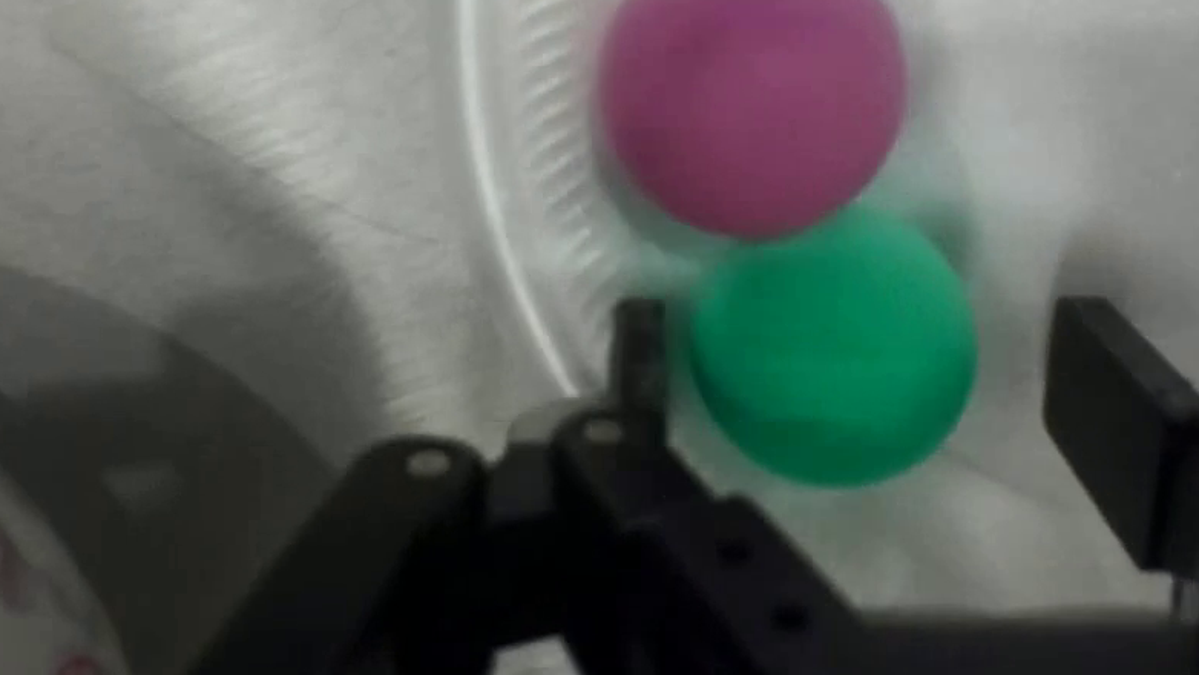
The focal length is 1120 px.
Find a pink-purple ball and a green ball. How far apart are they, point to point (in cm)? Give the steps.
Pink-purple ball: pixel (752, 82), depth ~ 13.8 cm
Green ball: pixel (833, 382), depth ~ 15.1 cm
Gap in the image plane ~ 4.1 cm
Depth gap = 15.1 - 13.8 = 1.3 cm
Total distance = sqrt(gap in the image plane**2 + depth gap**2) = sqrt(4.1**2 + 1.3**2) = 4.3 cm
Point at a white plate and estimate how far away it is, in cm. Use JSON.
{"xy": [540, 43], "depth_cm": 16.4}
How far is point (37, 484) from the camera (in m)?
0.198
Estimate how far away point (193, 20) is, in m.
0.175
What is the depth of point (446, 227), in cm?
18.4
